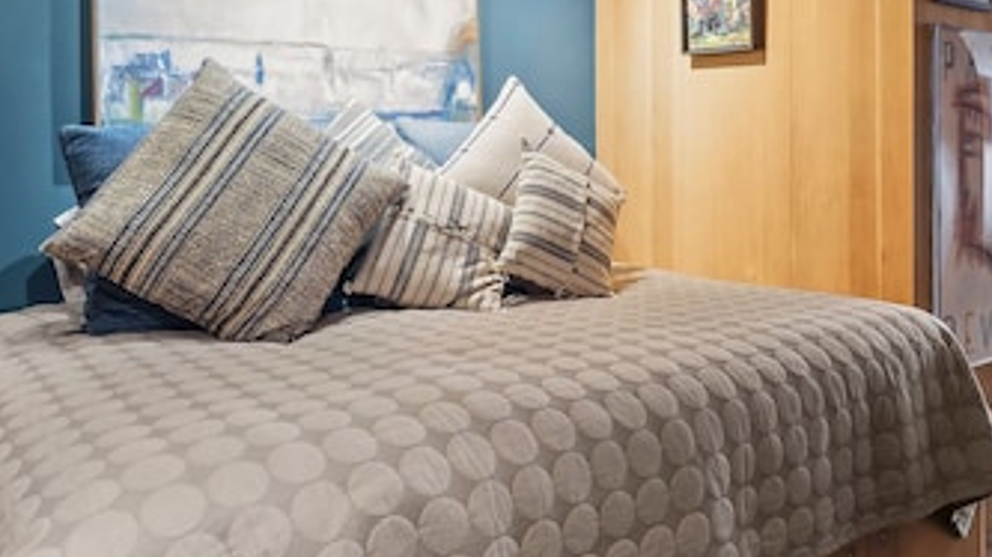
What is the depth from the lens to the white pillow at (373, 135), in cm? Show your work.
Opposite edges: (339, 110), (431, 169)
Physical span across the line of sight ≈ 32.3 cm
Apparent span = √((431 − 339)² + (169 − 110)²) = 109 px
Focal length ≈ 850 px
Depth = focal length × physical span ÷ apparent span = 850 × 32.3 ÷ 109 = 251.9 cm
